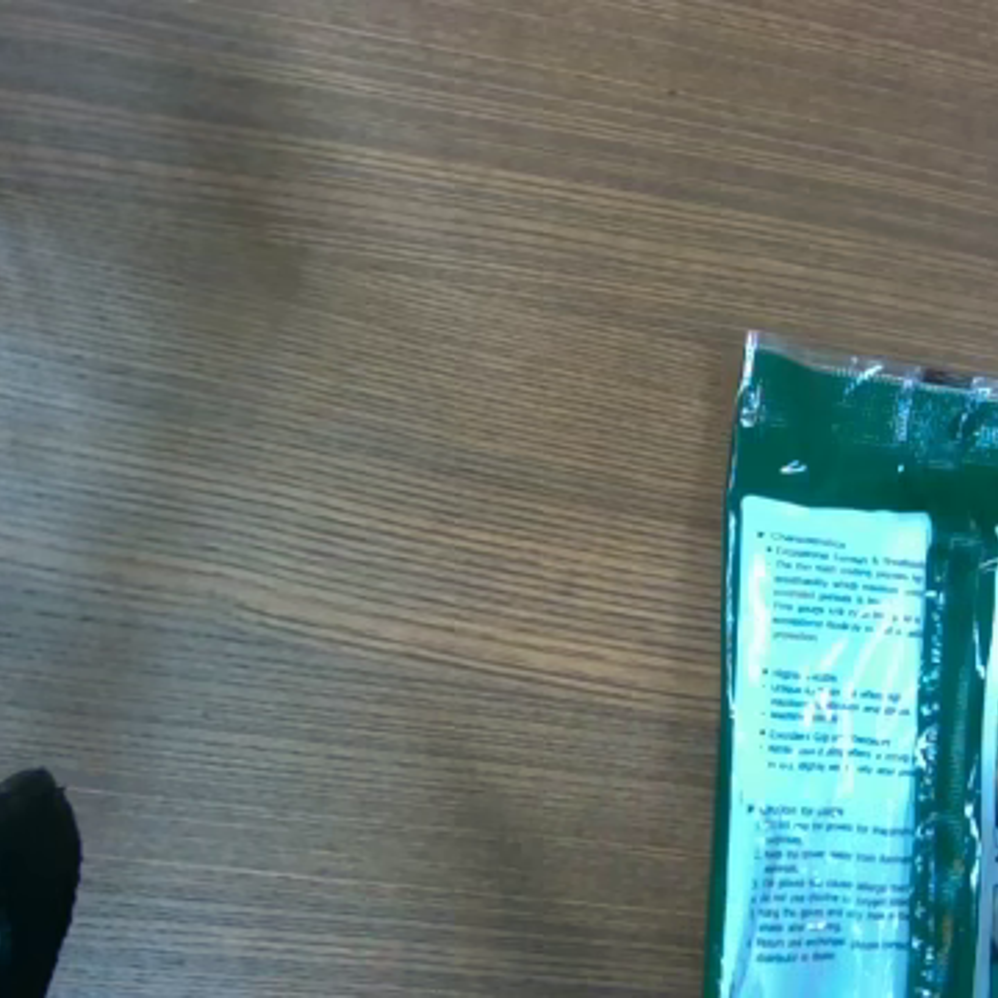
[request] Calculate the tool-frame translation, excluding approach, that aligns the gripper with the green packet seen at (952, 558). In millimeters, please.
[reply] Shift 108 millimetres to the right and 47 millimetres down.
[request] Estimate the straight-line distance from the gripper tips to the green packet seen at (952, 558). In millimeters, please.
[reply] Something like 182 millimetres.
